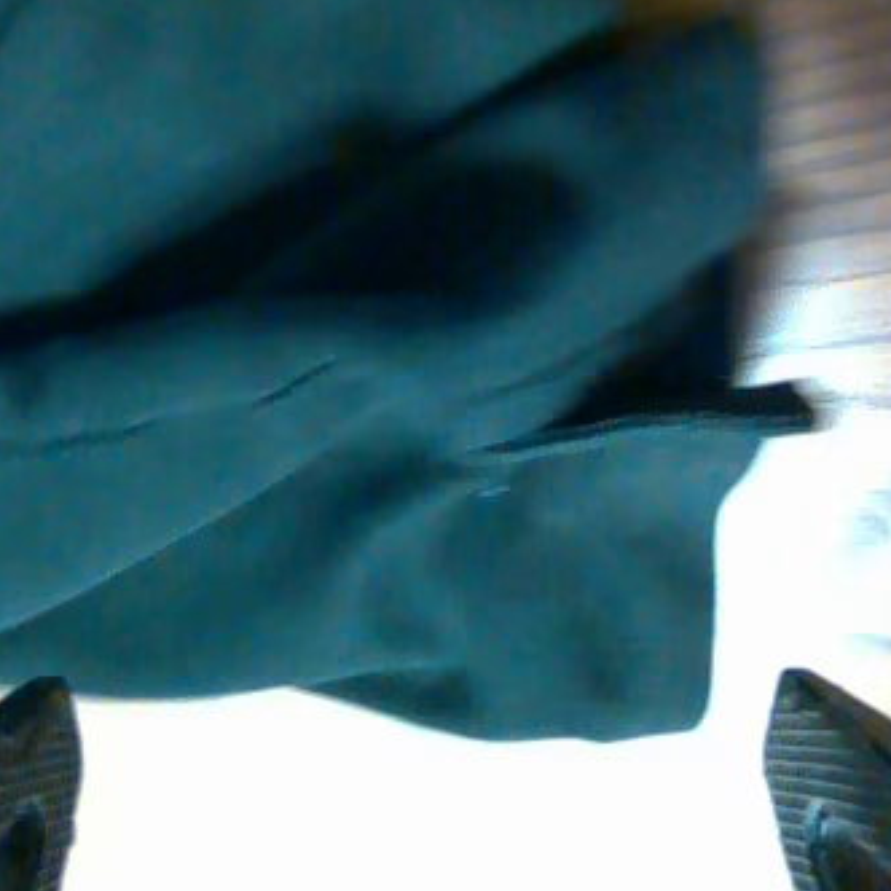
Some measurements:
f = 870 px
the dark fabric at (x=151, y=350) left-right offset from the gripper axis ... left: 4.7 cm
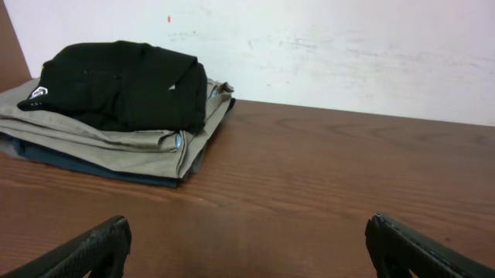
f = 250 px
the black cloth at (x=126, y=86) left-right offset from the gripper axis ... left: 17.4 cm
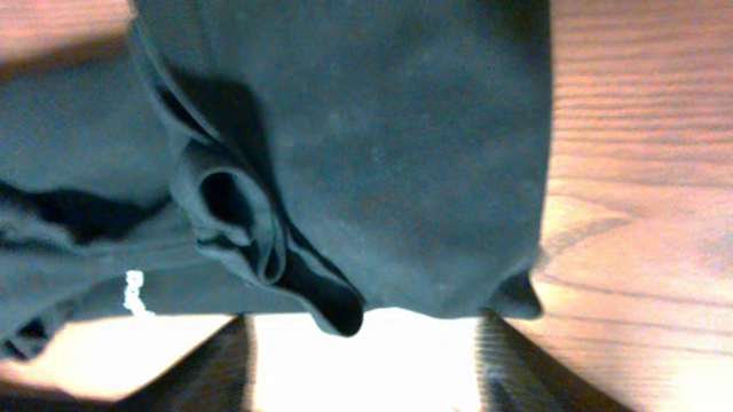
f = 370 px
the black cloth at (x=301, y=148) left-right offset from the gripper axis ... left: 2.8 cm
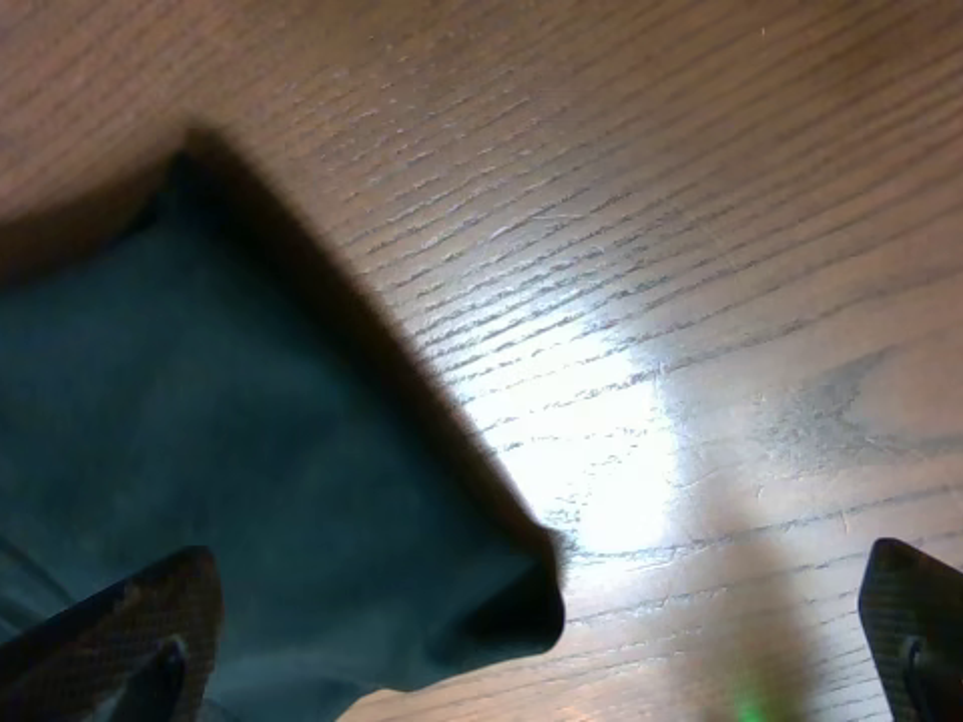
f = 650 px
the dark fabric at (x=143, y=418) left-right offset from the gripper axis ... left: 12.9 cm
